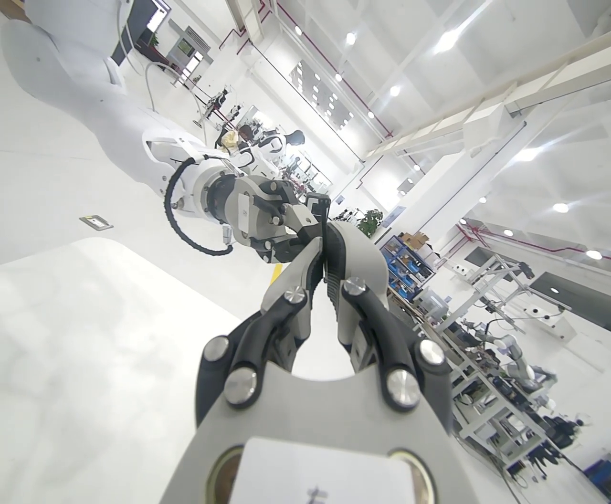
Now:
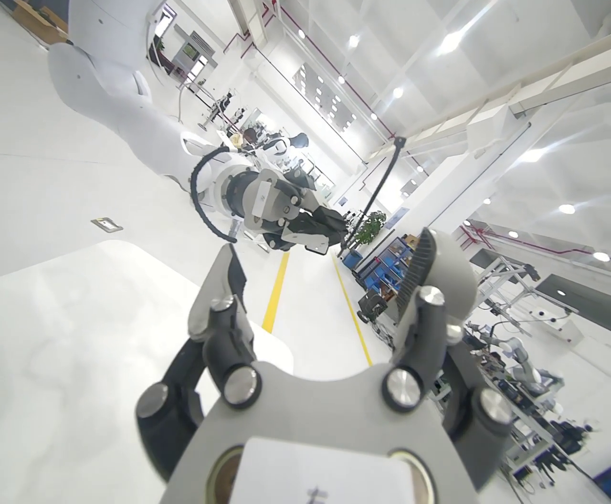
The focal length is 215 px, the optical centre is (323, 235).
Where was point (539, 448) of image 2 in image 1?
[532, 443]
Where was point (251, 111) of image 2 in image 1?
[248, 108]
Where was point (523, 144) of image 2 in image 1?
[519, 143]
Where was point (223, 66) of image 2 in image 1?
[219, 62]
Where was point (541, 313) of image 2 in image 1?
[535, 310]
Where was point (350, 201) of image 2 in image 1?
[347, 200]
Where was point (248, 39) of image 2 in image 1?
[245, 35]
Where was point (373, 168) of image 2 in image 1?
[370, 167]
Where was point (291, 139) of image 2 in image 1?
[287, 136]
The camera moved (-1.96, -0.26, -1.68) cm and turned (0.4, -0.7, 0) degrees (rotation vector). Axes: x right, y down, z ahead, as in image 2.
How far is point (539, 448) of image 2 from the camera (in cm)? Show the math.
Same point in image 1: (532, 443)
Lens distortion: small
Without the rotation = (532, 443) rotated by (-0.4, 0.7, 0) degrees = (539, 448)
Parallax in x = 539 - 539 = 0 px, too small to triangulate
Depth ≈ 285.0 cm
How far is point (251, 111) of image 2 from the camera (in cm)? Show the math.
Same point in image 1: (248, 108)
Lens distortion: small
Without the rotation = (248, 108) rotated by (-0.4, 0.7, 0) degrees = (251, 111)
Parallax in x = 251 - 251 = 0 px, too small to triangulate
Depth ≈ 955.6 cm
